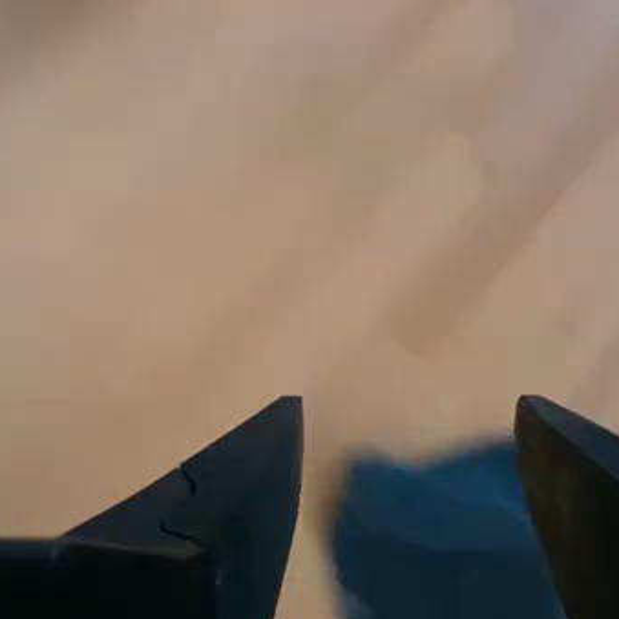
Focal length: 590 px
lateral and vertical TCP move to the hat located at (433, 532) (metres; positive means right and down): (0.042, 0.165)
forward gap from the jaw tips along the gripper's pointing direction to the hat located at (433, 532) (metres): 0.169
